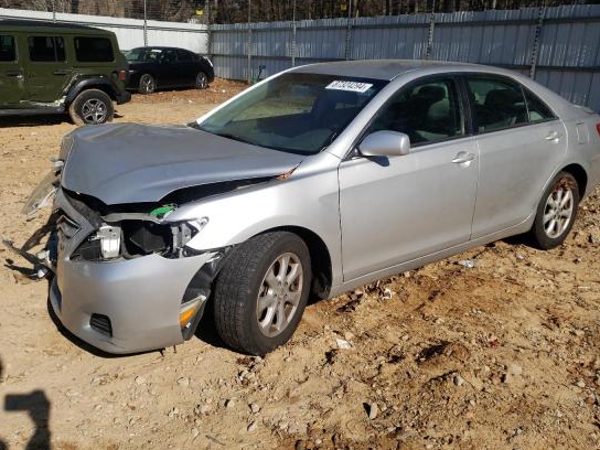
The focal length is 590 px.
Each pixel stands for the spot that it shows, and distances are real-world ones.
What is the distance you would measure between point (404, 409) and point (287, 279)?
93cm

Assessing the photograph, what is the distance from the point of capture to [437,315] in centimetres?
394

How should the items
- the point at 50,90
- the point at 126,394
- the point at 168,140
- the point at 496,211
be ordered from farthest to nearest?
the point at 50,90, the point at 496,211, the point at 168,140, the point at 126,394

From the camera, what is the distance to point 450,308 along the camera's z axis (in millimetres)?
4055

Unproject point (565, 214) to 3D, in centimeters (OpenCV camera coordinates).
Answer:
(235, -9, 518)

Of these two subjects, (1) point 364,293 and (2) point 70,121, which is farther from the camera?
(2) point 70,121

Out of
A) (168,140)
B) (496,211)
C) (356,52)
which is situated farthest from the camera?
(356,52)

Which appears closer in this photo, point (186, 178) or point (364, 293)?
point (186, 178)

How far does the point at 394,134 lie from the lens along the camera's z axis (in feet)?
11.3

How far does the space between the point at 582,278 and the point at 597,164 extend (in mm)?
1255

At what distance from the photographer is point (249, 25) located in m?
22.1

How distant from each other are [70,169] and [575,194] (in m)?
4.17

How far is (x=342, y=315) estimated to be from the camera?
12.8 feet

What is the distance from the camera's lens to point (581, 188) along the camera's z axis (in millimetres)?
5303

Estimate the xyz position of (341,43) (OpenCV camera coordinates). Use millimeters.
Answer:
(1278, -5609, 17998)

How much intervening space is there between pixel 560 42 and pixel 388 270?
33.5 feet

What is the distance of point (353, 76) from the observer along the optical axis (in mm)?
4103

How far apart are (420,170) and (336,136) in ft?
2.11

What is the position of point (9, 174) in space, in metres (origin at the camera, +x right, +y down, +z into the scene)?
(-3.53, -0.61, 7.11)

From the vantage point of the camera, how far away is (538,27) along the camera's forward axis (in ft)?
40.1

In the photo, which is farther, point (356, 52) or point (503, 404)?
point (356, 52)

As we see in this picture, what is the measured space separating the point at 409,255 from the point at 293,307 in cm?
96

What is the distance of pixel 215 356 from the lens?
131 inches
